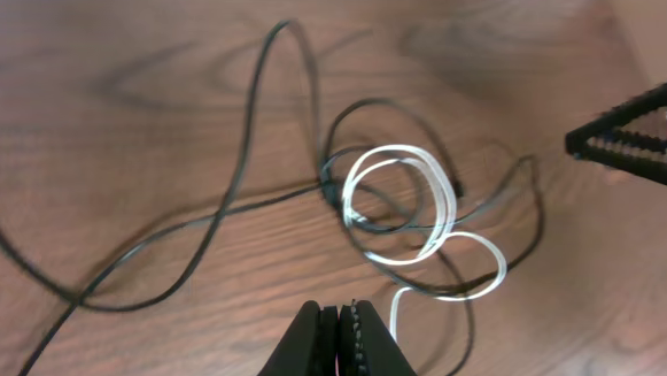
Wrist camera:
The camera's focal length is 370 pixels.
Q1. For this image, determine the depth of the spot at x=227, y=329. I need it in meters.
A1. 0.30 m.

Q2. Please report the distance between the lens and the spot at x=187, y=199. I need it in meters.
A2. 0.32 m.

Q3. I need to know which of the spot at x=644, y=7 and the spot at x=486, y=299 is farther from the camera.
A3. The spot at x=644, y=7.

